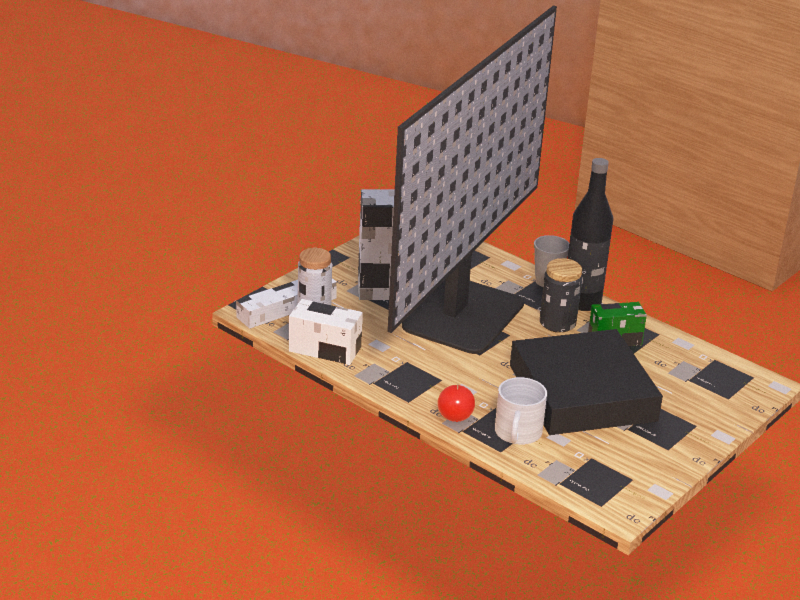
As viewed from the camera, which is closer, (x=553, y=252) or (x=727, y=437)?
(x=727, y=437)

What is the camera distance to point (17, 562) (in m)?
3.493

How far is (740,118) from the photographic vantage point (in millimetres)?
4516

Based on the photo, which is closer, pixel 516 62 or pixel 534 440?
pixel 534 440

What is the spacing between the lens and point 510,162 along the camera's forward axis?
279.5 centimetres

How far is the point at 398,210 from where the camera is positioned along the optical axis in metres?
2.388

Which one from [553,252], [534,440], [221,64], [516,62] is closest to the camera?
[534,440]

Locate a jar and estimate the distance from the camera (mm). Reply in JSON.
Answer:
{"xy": [315, 276], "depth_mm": 2702}

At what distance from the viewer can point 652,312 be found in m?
4.552

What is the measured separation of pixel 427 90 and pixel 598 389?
346.8cm

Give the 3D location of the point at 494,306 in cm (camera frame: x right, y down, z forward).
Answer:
(18.0, 1.2, 283.6)

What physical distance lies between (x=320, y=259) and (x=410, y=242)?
0.932 ft

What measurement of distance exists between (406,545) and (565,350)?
112.6cm

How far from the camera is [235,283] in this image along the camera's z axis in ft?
15.035

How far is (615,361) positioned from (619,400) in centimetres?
11.7

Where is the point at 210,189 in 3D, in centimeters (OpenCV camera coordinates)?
(-64.7, -37.7, 508.8)

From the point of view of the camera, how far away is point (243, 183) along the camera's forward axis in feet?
16.850

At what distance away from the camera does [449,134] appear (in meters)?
2.486
